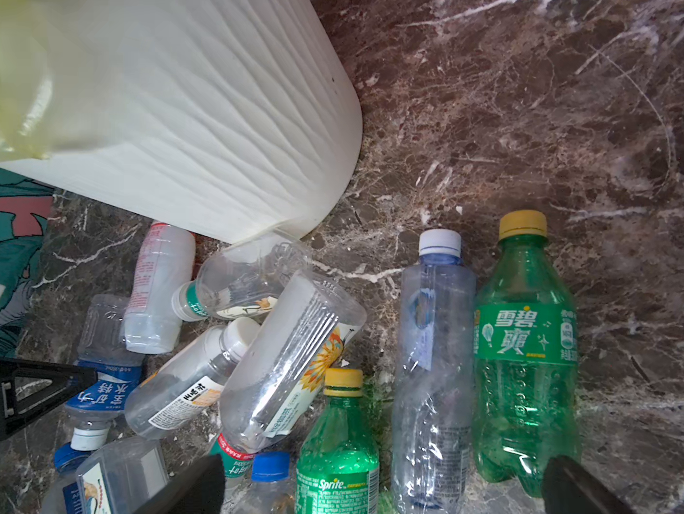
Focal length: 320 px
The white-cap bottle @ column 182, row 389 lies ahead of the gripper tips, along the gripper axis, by 16.3 centimeters.
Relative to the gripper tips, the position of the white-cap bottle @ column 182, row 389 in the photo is higher.
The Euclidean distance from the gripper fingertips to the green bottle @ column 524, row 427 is 12.3 centimeters.
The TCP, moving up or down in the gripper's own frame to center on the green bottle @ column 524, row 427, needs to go 6.1 centimeters down.
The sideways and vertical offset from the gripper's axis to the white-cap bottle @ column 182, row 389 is 18.5 centimeters to the left and 12.4 centimeters down.
